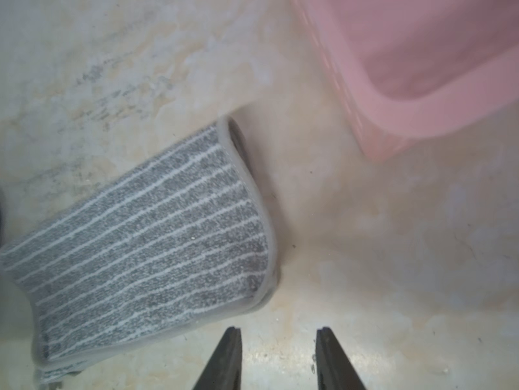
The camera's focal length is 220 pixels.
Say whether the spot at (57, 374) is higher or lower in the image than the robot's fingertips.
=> Lower
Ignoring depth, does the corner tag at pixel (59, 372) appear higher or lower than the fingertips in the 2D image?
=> Lower
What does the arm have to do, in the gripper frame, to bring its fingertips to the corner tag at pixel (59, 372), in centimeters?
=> Left: 20.1 centimetres / down: 12.4 centimetres / forward: 4.4 centimetres
